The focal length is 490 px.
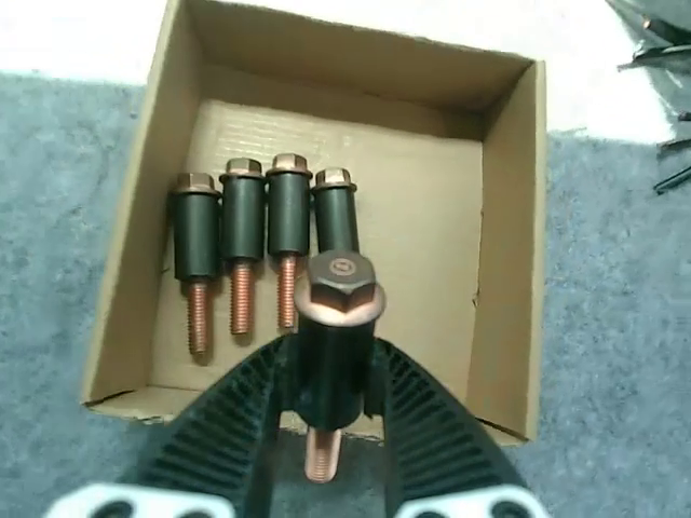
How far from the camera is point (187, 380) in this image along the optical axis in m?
0.201

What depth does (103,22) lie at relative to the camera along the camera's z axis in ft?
0.742

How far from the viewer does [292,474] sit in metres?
0.203

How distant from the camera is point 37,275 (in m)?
0.201

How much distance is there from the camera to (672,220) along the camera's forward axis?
25.5 cm

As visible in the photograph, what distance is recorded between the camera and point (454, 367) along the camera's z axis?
22.0 centimetres

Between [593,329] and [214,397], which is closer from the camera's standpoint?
[214,397]

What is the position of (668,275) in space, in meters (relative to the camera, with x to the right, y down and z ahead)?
(0.158, 0.008, 0.249)

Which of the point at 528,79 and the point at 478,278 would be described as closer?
the point at 528,79

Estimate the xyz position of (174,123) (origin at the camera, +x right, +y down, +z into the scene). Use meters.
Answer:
(-0.072, -0.054, 0.192)

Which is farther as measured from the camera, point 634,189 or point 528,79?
point 634,189

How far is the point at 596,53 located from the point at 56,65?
0.271m

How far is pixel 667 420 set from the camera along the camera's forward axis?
0.235 m

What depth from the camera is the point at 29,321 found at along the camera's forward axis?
0.197 meters

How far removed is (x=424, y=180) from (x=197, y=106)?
110mm

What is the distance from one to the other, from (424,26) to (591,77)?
0.094m

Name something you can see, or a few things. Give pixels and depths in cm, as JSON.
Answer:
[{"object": "open cardboard box", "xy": [507, 248], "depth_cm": 20.5}]

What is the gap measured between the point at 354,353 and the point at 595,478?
0.592 ft
